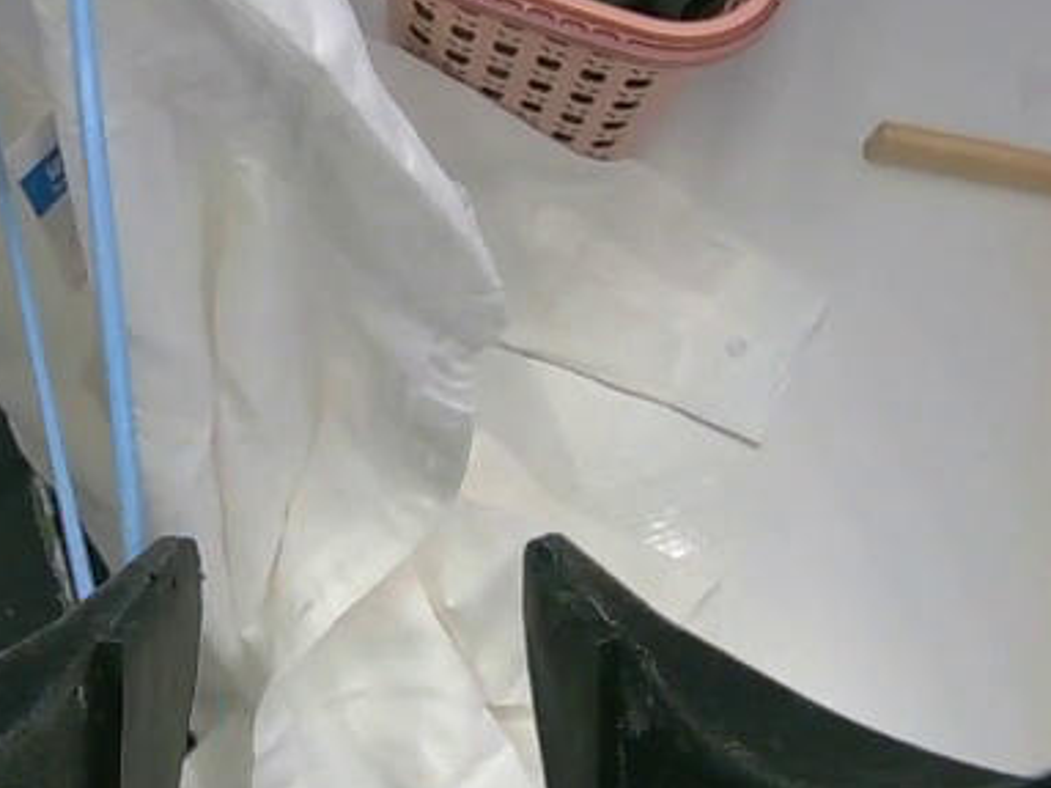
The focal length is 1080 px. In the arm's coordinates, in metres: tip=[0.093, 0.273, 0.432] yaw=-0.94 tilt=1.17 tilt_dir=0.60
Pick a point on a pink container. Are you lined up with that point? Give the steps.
Pink container: at (585, 67)
Going straight down, the gripper lands at: (320, 688)
Gap right in the image ≈ 0.122 m
Gap up in the image ≈ 0.285 m
Image right, in the arm's axes = (cos(yaw), sin(yaw)) = (cos(-0.94), sin(-0.94)) = (0.590, -0.808)
Image up, in the arm's axes = (-sin(yaw), cos(yaw)) = (0.808, 0.590)
Move = gap right × image right + gap up × image up = 0.122 × (0.590, -0.808) + 0.285 × (0.808, 0.590) = (0.302, 0.070) m
New position = tip + move = (0.093, 0.273) + (0.302, 0.070) = (0.395, 0.343) m
Distance to move = √(0.302² + 0.070²) = 0.310 m
Lined up (within 0.02 m)? 0.310 ≥ 0.02, so no
